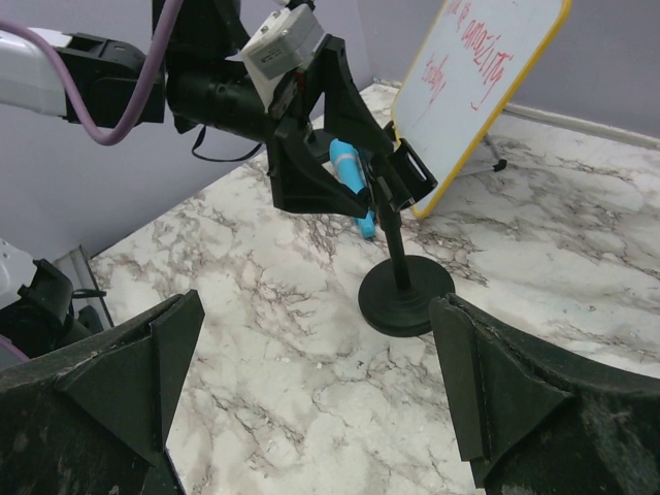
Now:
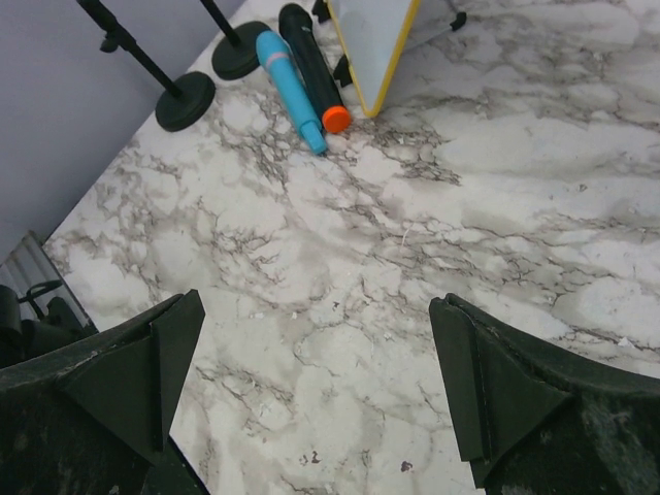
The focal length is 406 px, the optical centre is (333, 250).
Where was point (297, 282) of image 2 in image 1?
[327, 337]
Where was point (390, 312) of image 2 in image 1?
[410, 379]
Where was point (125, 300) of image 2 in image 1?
hidden
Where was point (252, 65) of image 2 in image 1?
[322, 159]
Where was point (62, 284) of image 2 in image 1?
[98, 295]
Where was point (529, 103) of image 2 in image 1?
[552, 236]
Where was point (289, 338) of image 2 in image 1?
[310, 385]
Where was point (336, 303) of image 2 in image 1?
[361, 362]
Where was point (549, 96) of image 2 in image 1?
[568, 234]
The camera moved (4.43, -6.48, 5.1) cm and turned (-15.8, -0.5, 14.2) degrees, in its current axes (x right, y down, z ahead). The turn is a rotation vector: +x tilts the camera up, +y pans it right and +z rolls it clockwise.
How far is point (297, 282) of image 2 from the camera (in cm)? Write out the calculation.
In image 1: (327, 337)
Lens distortion: small
Without the rotation = (327, 337) rotated by (15.8, 0.5, -14.2) degrees = (338, 223)
Shift in y = 223 - 282 = -59 px
Pixels from centre = 223 - 250 = -27 px
Depth = (focal length * move down - pixels from centre * move ahead) / shift = (406 * (-6.48) - (-27) * 5.1) / (-59) = (-2630.88 - (-137.7)) / (-59) = -2493.18 / (-59) = 42.3 cm
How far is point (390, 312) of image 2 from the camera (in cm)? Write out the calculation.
In image 1: (410, 379)
Lens distortion: small
Without the rotation = (410, 379) rotated by (15.8, 0.5, -14.2) degrees = (425, 242)
Shift in y = 242 - 312 = -70 px
Pixels from centre = 242 - 250 = -8 px
Depth = (focal length * move down - pixels from centre * move ahead) / shift = (406 * (-6.48) - (-8) * 5.1) / (-70) = (-2630.88 - (-40.8)) / (-70) = -2590.08 / (-70) = 37.0 cm
